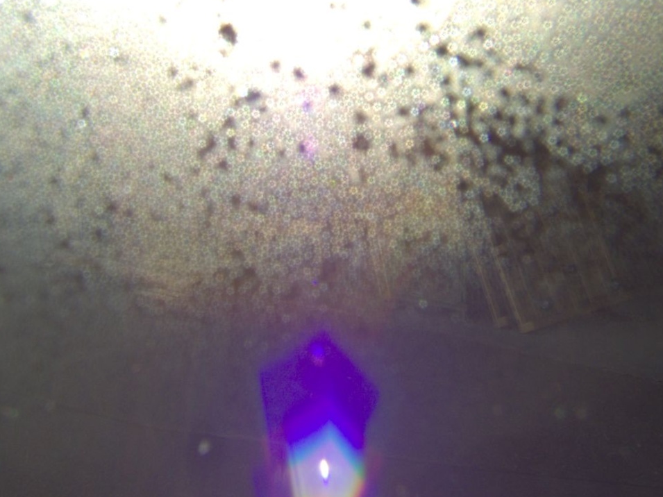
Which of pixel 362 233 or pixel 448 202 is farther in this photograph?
pixel 362 233

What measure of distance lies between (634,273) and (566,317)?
2.54 meters

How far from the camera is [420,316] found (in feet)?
22.4

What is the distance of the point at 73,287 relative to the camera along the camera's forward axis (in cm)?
902

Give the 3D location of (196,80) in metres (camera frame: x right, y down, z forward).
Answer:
(-4.68, -5.60, 23.18)

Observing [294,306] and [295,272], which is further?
[295,272]

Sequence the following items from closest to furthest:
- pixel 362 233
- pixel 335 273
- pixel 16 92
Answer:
1. pixel 335 273
2. pixel 362 233
3. pixel 16 92

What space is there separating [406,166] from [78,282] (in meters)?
4.77

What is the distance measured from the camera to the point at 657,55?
692 inches

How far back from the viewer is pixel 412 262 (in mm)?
6947

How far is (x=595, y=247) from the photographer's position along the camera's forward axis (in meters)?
7.32

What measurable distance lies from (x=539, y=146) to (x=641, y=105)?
3.33 meters

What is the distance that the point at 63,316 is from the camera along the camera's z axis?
7.10 metres

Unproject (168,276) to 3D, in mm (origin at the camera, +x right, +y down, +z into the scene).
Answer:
(-1880, 305, 7813)

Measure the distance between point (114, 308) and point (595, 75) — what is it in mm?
16786

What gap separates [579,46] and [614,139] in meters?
6.55

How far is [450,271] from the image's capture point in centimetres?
655

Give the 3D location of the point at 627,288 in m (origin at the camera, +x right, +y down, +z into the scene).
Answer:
(3.21, 0.41, 7.58)

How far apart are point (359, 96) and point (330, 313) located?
12.2 ft

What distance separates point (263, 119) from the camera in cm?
1367

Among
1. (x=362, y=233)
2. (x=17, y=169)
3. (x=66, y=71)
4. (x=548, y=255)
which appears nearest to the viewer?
(x=548, y=255)

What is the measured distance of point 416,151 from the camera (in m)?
8.14

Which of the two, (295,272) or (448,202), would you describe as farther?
(295,272)
